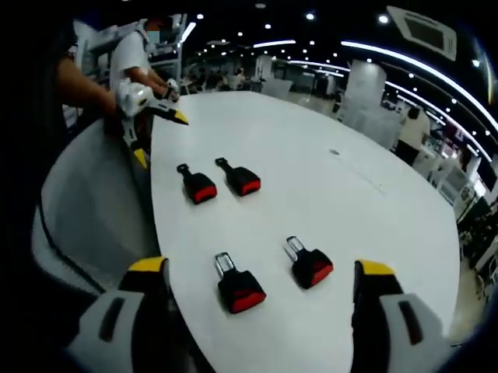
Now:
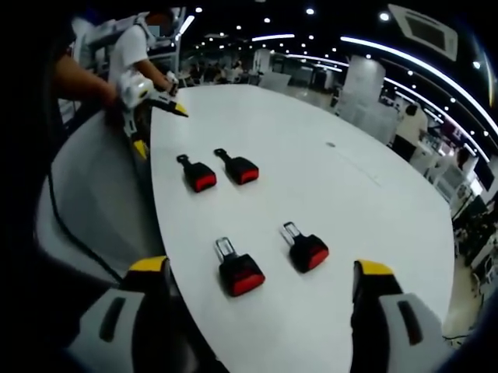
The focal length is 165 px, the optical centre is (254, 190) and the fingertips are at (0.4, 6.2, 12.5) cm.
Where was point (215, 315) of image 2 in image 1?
[215, 331]
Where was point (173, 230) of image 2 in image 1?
[172, 243]
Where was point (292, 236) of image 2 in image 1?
[295, 251]
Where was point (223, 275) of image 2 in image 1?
[223, 292]
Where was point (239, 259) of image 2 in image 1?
[239, 275]
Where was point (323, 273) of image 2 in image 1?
[326, 289]
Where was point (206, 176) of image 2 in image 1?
[206, 188]
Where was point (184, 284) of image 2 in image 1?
[183, 299]
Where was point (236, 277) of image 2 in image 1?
[236, 294]
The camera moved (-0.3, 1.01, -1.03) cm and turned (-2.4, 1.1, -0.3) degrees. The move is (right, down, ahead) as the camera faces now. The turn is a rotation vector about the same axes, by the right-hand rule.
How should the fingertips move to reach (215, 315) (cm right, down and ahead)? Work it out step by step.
Match in image 1: (215, 331)
Lens distortion: too large to triangulate
Depth by eye ≈ 15.8 cm
Right of the camera ≈ -4.9 cm
Down from the camera ≈ 15.8 cm
Offset = (right, down, depth) − fingertips = (-4.9, 15.8, 15.8) − (0.4, 6.2, 12.5) = (-5.3, 9.6, 3.3) cm
If I closed now, would that point be between the fingertips? no
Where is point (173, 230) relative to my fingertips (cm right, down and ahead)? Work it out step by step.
Match in image 1: (172, 243)
Lens distortion: too large to triangulate
Depth by eye ≈ 24.1 cm
Right of the camera ≈ -13.4 cm
Down from the camera ≈ 6.6 cm
Offset = (right, down, depth) − fingertips = (-13.4, 6.6, 24.1) − (0.4, 6.2, 12.5) = (-13.8, 0.4, 11.6) cm
If I closed now, would that point be between the fingertips? no
